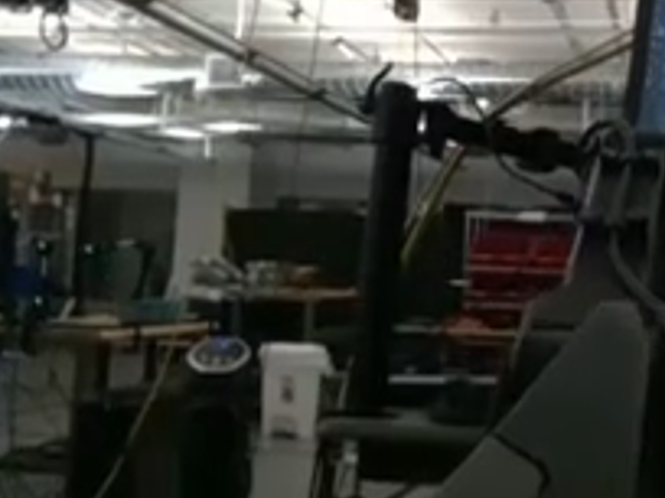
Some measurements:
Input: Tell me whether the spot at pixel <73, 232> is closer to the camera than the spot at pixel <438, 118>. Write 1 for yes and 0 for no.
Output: 0
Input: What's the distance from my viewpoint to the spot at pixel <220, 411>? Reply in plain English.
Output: Roughly 2.12 m.
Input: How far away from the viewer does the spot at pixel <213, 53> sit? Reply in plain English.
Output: About 5.64 m from the camera.
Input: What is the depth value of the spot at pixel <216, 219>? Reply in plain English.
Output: It's 5.70 m away.
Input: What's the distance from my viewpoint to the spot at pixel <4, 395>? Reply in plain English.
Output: 5.03 m or so.
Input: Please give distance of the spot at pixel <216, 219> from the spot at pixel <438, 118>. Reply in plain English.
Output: About 4.49 m, straight-line.
